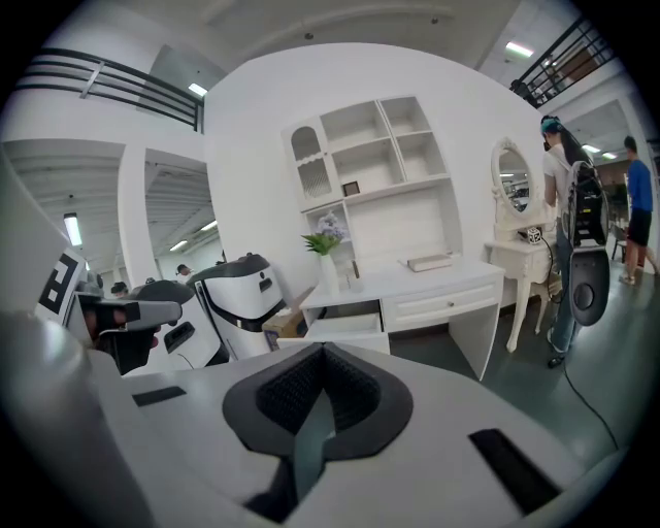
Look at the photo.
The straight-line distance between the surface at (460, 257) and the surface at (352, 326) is 0.786 meters.
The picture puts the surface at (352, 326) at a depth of 0.750 meters.
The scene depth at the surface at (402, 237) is 1.094 meters.
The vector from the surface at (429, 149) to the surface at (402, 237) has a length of 0.662 meters.
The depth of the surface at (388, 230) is 1.111 meters.
